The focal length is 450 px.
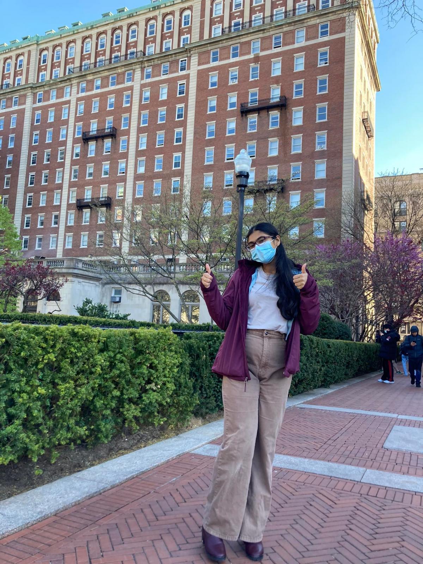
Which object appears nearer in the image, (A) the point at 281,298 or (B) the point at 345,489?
(A) the point at 281,298

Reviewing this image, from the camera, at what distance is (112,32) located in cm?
5194

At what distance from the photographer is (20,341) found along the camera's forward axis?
3.75 m

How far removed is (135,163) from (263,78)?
51.0 ft

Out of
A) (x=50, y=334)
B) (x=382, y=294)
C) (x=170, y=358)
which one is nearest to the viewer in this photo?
(x=50, y=334)

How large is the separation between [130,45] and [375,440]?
5444 cm

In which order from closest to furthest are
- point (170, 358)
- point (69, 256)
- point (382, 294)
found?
1. point (170, 358)
2. point (382, 294)
3. point (69, 256)

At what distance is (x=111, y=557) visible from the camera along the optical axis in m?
2.76

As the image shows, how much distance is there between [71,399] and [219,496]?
77.3 inches

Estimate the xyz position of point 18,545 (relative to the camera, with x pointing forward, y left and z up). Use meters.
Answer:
(2.89, 1.25, -1.70)

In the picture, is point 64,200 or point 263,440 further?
point 64,200

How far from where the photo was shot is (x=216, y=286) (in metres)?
3.05

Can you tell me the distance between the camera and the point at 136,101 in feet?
161

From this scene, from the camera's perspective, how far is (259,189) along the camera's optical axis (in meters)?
25.6

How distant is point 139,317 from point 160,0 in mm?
37293

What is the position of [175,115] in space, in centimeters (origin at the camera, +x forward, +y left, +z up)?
(4662, 375, 1726)

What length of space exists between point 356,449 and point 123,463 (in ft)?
9.73

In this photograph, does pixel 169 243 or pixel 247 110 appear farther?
pixel 247 110

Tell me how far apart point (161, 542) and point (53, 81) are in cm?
5976

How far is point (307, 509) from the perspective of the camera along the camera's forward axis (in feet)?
11.9

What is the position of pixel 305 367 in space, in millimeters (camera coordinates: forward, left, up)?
(10531, -2212, -2013)

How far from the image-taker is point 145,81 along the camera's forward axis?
48906 mm

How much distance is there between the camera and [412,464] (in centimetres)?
508
